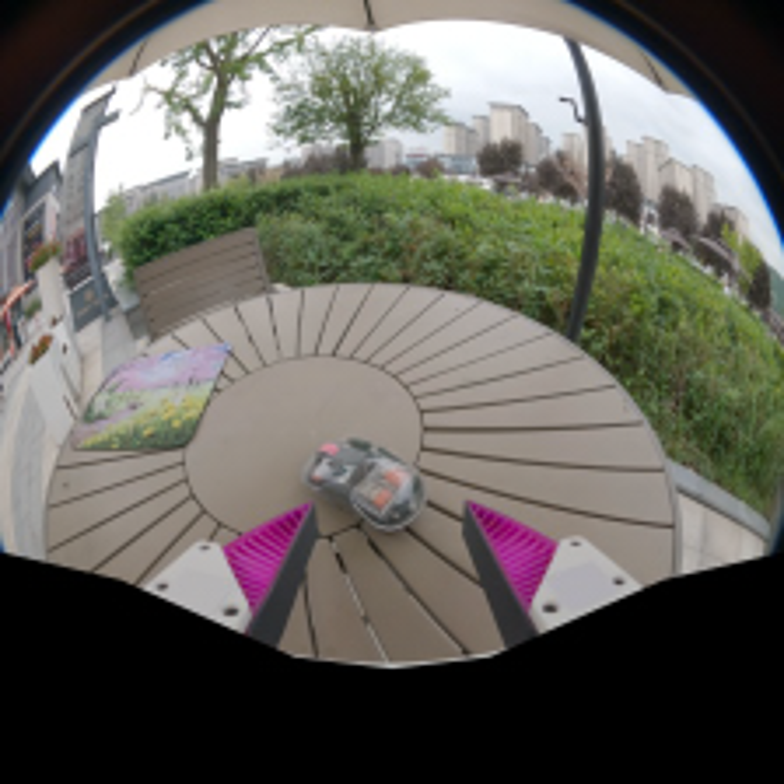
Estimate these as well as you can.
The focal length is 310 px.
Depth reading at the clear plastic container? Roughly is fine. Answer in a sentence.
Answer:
The clear plastic container has a depth from the camera of 0.21 m.
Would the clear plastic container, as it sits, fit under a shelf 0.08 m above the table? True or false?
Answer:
True.
